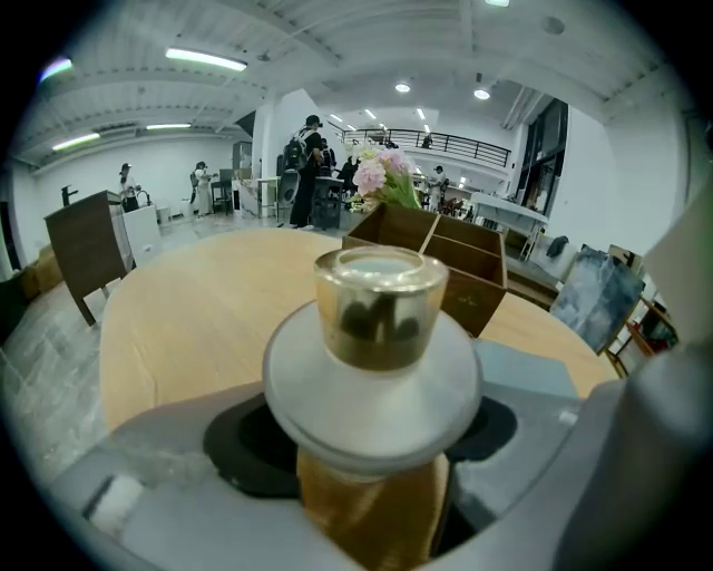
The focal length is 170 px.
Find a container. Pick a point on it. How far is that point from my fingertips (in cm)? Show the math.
Where the fingertips would meet: at (371, 366), depth ≈ 11.0 cm
Container: at (379, 323), depth ≈ 6.5 cm
Ahead = object depth - fingertip depth = 6.5 - 11.0 = -4.5 cm
Right of the fingertips ≈ 0.0 cm
Down from the fingertips ≈ -4.0 cm
Distance = √(ahead² + right² + down²) = √((-4.5)² + 0.0² + (-4.0)²) = 6.0 cm
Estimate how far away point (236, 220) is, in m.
2.727
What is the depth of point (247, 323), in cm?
15.2
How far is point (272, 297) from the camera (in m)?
0.194
